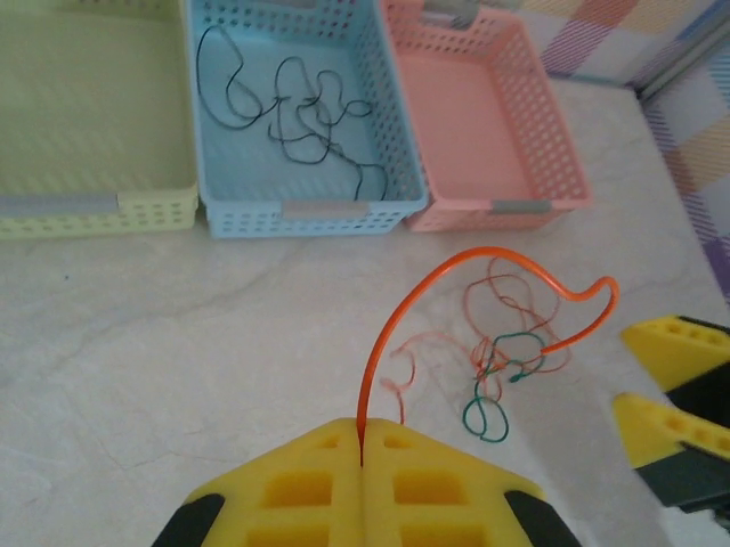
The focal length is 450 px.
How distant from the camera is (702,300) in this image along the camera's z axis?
0.62m

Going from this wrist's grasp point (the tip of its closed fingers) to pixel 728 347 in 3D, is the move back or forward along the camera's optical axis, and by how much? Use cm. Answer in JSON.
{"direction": "forward", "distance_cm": 18.7}

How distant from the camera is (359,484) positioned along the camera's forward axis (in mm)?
66

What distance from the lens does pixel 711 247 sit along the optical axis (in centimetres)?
72.2

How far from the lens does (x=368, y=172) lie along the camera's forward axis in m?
0.52

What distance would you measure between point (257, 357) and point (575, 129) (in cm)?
58.1

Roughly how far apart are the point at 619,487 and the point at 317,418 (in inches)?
13.32

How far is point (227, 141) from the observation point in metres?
0.48

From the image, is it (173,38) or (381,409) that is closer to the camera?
(381,409)

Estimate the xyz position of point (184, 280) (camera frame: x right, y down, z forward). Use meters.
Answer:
(-0.162, 0.005, 0.415)

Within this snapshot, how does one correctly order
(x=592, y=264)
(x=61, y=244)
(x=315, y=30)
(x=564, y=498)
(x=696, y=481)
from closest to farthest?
(x=696, y=481) → (x=61, y=244) → (x=564, y=498) → (x=315, y=30) → (x=592, y=264)

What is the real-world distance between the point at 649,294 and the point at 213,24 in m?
0.65

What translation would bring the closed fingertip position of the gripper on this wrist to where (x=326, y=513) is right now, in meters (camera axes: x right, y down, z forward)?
(-0.005, -0.003, -0.033)

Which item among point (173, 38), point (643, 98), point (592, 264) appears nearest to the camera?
point (173, 38)

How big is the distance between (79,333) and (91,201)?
11.7 cm

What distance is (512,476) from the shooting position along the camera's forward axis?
0.223 feet

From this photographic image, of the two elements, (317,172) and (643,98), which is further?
(643,98)

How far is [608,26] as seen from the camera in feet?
2.18

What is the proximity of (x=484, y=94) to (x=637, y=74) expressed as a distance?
35.4 centimetres

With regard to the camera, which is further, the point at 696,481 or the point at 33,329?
the point at 33,329

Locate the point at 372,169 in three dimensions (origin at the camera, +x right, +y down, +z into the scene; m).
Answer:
(0.016, -0.123, 0.519)

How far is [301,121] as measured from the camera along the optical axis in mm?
513

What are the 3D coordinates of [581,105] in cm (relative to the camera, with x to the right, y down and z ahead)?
(35.2, -26.9, 70.3)

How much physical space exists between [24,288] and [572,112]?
0.74m

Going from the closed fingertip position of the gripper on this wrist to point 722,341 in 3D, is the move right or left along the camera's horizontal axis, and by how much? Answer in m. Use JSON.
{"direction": "right", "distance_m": 0.234}

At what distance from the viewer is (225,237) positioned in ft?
1.45

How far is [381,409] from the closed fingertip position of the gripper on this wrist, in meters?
0.35
